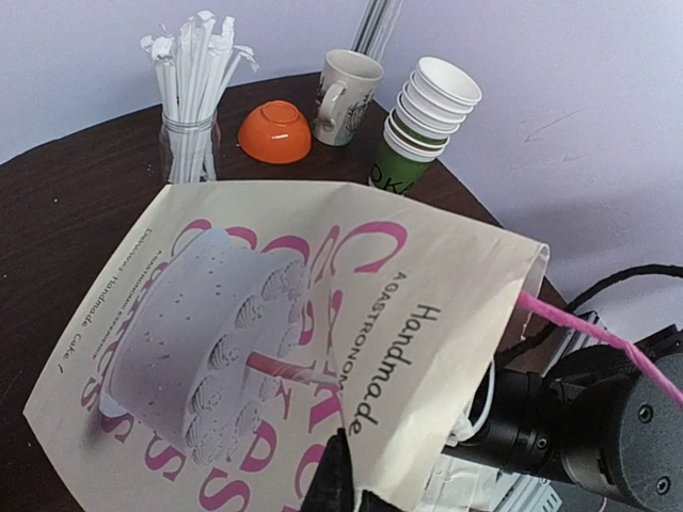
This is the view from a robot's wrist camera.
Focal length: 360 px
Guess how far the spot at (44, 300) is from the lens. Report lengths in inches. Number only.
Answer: 11.7
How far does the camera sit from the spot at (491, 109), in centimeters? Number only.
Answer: 57.6
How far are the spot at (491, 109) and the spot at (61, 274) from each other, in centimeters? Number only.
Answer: 70.5
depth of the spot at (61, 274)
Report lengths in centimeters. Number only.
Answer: 32.0
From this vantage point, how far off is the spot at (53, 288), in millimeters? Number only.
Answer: 309
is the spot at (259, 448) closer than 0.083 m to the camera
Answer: no
